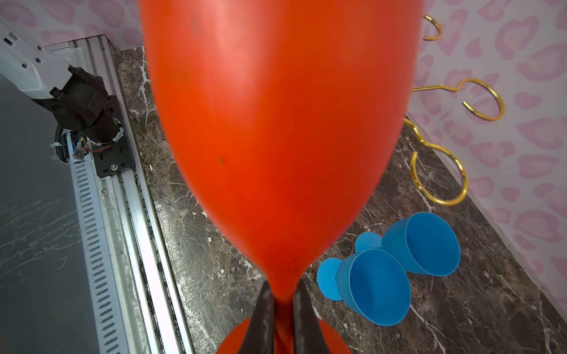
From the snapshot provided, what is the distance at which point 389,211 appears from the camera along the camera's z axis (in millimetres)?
475

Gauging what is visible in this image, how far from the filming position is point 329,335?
0.296 feet

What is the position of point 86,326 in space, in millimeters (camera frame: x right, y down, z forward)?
(-330, 235, 336)

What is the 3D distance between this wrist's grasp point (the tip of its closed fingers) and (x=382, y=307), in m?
0.265

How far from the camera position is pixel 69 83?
1.088ft

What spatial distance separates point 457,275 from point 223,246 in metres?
0.518

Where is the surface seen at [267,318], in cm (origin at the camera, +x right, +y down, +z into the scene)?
(-0.5, 4.6, 6.9)

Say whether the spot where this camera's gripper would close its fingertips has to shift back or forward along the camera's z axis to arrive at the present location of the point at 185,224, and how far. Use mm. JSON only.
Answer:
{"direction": "forward", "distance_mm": 318}

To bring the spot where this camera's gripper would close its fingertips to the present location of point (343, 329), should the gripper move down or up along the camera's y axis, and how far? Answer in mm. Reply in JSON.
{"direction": "down", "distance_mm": 220}

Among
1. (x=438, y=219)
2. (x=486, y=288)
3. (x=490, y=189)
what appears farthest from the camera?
(x=490, y=189)

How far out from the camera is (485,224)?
1.619ft

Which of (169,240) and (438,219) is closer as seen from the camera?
(438,219)

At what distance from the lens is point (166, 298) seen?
14.30 inches

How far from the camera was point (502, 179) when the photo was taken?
475 mm

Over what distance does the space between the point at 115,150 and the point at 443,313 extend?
77.4 centimetres

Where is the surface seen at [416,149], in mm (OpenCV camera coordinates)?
(374, -74, 550)

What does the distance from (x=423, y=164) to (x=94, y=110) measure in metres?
0.753

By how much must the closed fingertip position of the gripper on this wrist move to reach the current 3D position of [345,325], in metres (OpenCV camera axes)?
(0.123, 0.215, 0.287)

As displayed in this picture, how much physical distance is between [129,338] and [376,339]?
17.51 inches

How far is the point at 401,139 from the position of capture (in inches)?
21.91

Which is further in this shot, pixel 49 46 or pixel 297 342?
pixel 49 46

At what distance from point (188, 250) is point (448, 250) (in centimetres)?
45.0

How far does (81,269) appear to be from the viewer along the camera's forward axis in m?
0.363

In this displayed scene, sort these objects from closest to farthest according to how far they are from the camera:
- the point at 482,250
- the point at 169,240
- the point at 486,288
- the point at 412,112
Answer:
the point at 169,240 < the point at 486,288 < the point at 482,250 < the point at 412,112

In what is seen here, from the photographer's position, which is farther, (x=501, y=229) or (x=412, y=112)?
(x=412, y=112)

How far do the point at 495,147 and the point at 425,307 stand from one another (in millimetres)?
383

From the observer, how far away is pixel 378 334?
383mm
